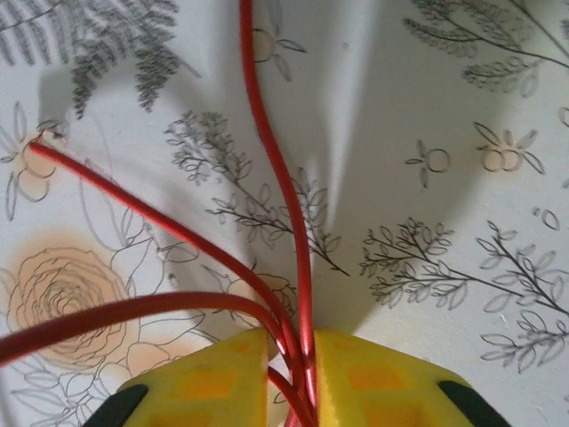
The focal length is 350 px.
Report the depth value at the point at column 330, row 348. I need it in m. -> Roughly 0.077 m.
How far off is the point at column 231, row 348 from whoever took this picture? I need it in m. -> I'd say 0.079 m.
Along the viewing direction, how far away is the point at column 187, row 242? I need it in m. -> Around 0.094 m.
